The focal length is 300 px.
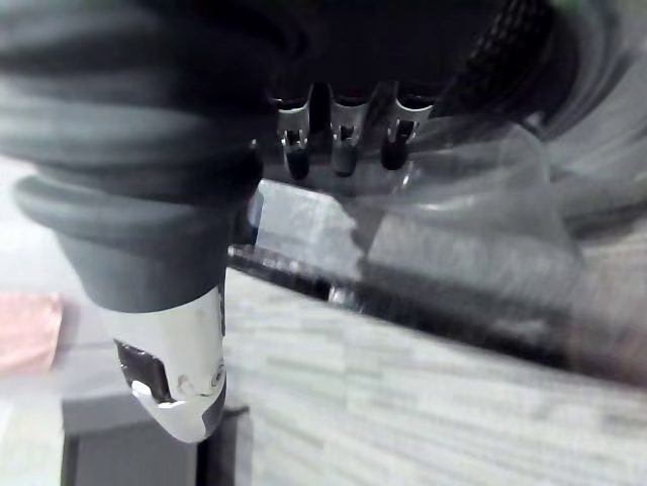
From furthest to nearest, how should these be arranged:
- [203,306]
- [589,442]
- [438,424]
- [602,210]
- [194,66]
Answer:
1. [438,424]
2. [589,442]
3. [602,210]
4. [203,306]
5. [194,66]

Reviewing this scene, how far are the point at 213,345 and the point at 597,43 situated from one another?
0.530ft

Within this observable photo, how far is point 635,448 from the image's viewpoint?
440 millimetres

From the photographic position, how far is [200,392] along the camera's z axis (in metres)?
0.07

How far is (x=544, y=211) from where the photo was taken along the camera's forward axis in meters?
0.17

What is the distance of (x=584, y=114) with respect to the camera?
0.424ft

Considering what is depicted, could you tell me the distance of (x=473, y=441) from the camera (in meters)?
0.62

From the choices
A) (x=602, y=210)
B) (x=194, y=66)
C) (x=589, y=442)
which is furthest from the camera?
(x=589, y=442)

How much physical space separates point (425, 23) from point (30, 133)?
5.6cm

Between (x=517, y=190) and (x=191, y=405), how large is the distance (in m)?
0.18

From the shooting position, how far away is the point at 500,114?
0.485 ft

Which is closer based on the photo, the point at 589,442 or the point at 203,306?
the point at 203,306

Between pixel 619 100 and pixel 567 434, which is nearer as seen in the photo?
pixel 619 100

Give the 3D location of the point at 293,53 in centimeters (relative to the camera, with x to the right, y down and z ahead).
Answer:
(-0.3, -2.9, 4.4)

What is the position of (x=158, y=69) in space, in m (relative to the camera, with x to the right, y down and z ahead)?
(-0.017, -0.020, 0.033)

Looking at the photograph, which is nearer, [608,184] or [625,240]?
[608,184]

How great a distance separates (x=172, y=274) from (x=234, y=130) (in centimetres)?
2.5

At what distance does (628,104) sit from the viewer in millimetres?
121

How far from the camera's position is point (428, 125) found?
6.45 inches

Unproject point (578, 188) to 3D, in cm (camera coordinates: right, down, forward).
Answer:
(13.1, -3.3, 15.1)

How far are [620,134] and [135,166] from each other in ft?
0.60

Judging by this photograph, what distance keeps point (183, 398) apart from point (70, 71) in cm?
6.5

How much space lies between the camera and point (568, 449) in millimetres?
503
